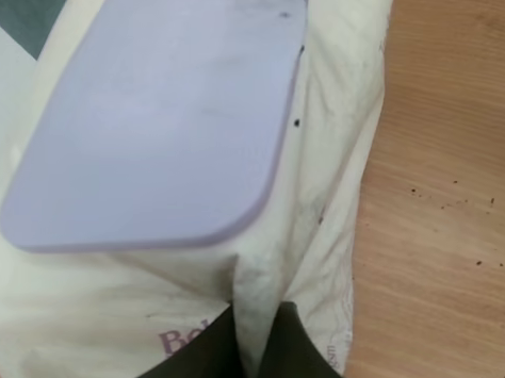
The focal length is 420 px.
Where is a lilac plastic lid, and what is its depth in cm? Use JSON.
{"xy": [152, 152], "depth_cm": 9.7}
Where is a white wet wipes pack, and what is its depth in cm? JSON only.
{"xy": [67, 324], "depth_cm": 11.5}
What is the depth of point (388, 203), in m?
0.179
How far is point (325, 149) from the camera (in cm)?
13.0
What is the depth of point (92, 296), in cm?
10.9
